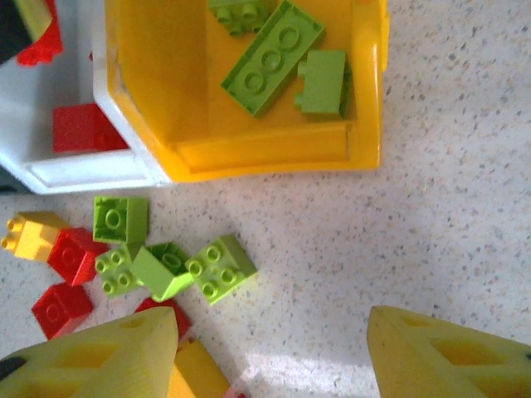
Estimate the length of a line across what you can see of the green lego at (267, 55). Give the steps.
Physical span ~ 3.3 cm
Endpoints: (251, 43), (294, 75)
Apparent span = sqrt((294 - 251)**2 + (75 - 43)**2) = 54 px
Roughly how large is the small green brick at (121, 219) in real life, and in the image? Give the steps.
Physical span ~ 3.7 cm
Endpoints: (94, 219), (148, 220)
Apparent span = sqrt((148 - 94)**2 + (220 - 219)**2) = 54 px
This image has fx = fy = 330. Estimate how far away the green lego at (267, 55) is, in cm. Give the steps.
Distance = focal length * physical span / apparent span = 330 * 3.3 / 54 = 20.2 cm
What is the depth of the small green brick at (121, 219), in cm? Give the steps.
Distance = focal length * physical span / apparent span = 330 * 3.7 / 54 = 22.6 cm
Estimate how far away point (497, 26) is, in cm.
16.4
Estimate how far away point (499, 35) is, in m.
0.16
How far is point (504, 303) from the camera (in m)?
0.16
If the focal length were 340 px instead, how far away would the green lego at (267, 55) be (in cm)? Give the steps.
Distance = focal length * physical span / apparent span = 340 * 3.3 / 54 = 20.8 cm
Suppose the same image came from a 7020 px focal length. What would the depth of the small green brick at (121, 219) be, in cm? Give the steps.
Distance = focal length * physical span / apparent span = 7020 * 3.7 / 54 = 481.0 cm
